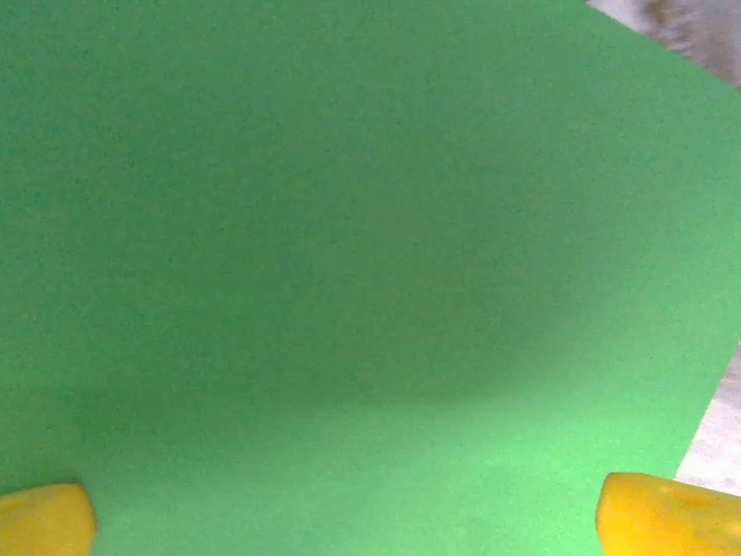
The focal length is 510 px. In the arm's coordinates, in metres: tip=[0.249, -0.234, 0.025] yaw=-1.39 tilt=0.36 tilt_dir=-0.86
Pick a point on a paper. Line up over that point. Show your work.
Paper: at (324, 300)
Going straight down, the gripper lands at: (318, 469)
Gap right in the picture ≈ 0.001 m
Gap up in the picture ≈ 0.035 m
Picture right, in the arm's axes = (cos(yaw), sin(yaw)) = (cos(-1.39), sin(-1.39)) = (0.180, -0.984)
Picture up, in the arm's axes = (-sin(yaw), cos(yaw)) = (0.984, 0.180)
Move = gap right * picture right + gap up * picture up = 0.001 * (0.180, -0.984) + 0.035 * (0.984, 0.180) = (0.035, 0.005) m
Goal = tip + move = (0.249, -0.234) + (0.035, 0.005) = (0.284, -0.229) m
Distance to move = sqrt(0.035^2 + 0.005^2) = 0.035 m
Lined up before moving (within 0.02 m)? 0.035 >= 0.02, so no
